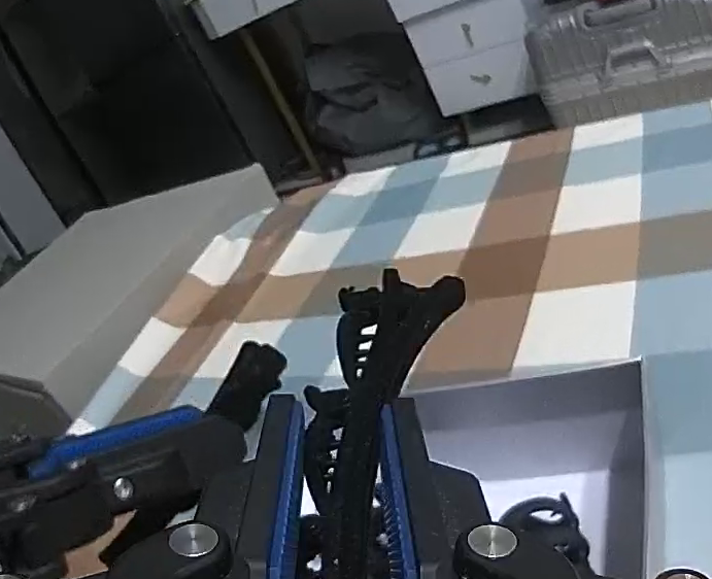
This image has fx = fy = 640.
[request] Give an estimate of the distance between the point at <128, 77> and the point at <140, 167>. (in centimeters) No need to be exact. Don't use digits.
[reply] forty centimetres
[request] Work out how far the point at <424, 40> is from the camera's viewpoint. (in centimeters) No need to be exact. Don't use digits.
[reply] one hundred sixty-two centimetres
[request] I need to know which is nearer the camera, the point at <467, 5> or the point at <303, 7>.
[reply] the point at <467, 5>
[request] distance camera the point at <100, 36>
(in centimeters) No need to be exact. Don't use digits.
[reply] one hundred ninety-seven centimetres
